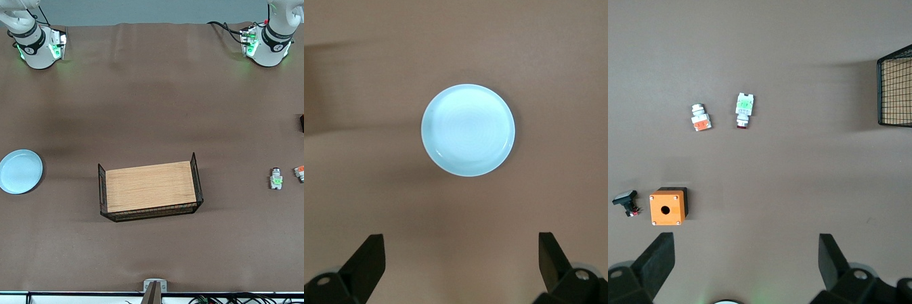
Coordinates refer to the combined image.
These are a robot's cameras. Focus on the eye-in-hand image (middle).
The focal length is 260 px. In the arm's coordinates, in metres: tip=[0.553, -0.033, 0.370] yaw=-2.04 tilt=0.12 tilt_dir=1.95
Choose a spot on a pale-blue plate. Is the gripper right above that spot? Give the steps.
Pale-blue plate: at (468, 129)
Spot straight below the gripper: (485, 135)
Error right in the picture ≈ -0.035 m
Error up in the picture ≈ 0.014 m
Picture right, in the arm's axes = (cos(yaw), sin(yaw)) = (cos(-2.04), sin(-2.04)) = (-0.452, -0.892)
Picture up, in the arm's axes = (-sin(yaw), cos(yaw)) = (0.892, -0.452)
Move = error right × picture right + error up × picture up = -0.035 × (-0.452, -0.892) + 0.014 × (0.892, -0.452) = (0.028, 0.025) m
New position = tip + move = (0.553, -0.033) + (0.028, 0.025) = (0.581, -0.008) m
Distance to move = √(0.028² + 0.025²) = 0.038 m
Lined up (within 0.02 m)? 0.038 ≥ 0.02, so no
